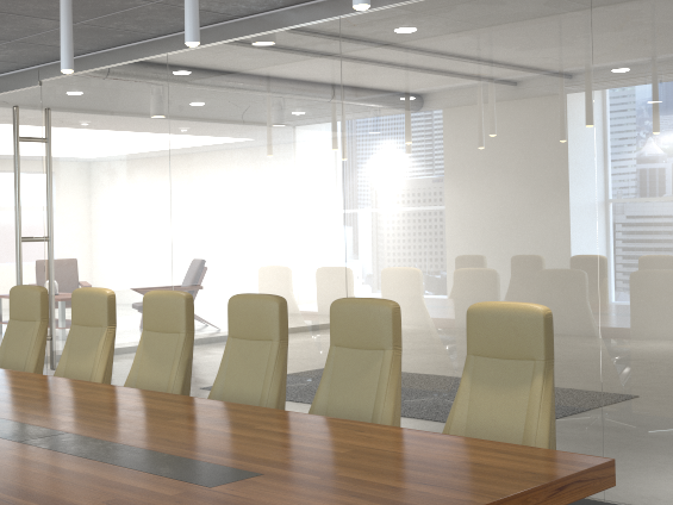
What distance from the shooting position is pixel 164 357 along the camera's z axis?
650 centimetres

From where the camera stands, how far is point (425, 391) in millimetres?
7472

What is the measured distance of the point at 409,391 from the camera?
7569mm

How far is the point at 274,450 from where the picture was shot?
13.8 ft

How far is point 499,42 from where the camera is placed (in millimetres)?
6987

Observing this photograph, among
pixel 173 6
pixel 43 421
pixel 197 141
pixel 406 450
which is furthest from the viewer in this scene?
pixel 197 141

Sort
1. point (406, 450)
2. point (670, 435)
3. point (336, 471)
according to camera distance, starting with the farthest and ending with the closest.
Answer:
point (670, 435)
point (406, 450)
point (336, 471)

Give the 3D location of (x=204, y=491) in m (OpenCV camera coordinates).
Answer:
(-0.45, 0.80, 3.56)

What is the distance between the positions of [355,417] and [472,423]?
2.14ft

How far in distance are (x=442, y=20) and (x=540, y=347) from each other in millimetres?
3090

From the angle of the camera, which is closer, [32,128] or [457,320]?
[457,320]

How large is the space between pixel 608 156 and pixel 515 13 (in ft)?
3.73

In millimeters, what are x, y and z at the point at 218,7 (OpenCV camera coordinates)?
(-910, -1896, 8083)

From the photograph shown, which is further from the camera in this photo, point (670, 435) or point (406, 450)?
point (670, 435)

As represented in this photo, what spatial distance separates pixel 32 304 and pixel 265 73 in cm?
259

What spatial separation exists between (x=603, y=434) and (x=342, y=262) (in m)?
2.28

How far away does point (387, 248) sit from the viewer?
7.65 meters

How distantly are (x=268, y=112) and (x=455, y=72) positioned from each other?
5.85ft

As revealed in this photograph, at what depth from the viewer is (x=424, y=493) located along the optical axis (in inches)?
139

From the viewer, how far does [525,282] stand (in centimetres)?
693

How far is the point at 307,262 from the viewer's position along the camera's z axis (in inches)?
321

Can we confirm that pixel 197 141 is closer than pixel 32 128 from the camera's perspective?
Yes

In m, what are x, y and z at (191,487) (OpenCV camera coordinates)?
(-0.50, 0.80, 3.61)
